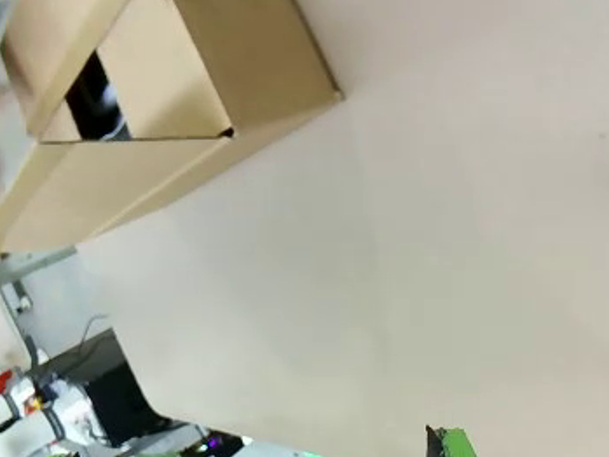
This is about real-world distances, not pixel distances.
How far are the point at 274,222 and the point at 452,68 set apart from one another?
249 millimetres

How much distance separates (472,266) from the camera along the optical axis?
43.3cm

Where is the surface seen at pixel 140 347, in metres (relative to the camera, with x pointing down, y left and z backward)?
(0.187, 0.259, -0.969)

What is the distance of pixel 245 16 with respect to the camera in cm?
42.0

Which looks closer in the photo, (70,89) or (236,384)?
(70,89)

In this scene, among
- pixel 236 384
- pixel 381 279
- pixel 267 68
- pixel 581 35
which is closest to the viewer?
pixel 581 35

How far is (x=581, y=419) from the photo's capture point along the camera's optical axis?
401 millimetres

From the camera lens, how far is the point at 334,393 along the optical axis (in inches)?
24.22

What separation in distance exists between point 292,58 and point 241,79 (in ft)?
0.174

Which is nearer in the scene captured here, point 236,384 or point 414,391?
point 414,391

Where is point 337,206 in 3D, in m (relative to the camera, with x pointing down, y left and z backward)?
(-0.018, -0.027, -0.515)

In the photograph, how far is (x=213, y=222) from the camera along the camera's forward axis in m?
0.665

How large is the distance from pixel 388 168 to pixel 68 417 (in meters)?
1.715

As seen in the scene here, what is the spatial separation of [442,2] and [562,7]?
0.265ft

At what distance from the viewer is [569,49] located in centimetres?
32.4

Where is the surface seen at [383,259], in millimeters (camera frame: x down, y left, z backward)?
(23, -62, -497)

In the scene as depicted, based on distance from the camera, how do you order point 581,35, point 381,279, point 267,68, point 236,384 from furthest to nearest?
point 236,384
point 381,279
point 267,68
point 581,35

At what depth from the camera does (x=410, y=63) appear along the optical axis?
0.410m

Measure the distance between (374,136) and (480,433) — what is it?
247 mm

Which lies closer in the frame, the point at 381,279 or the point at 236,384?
the point at 381,279

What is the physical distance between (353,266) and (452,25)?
0.740ft

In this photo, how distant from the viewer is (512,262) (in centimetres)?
40.6

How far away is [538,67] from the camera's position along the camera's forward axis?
343 millimetres
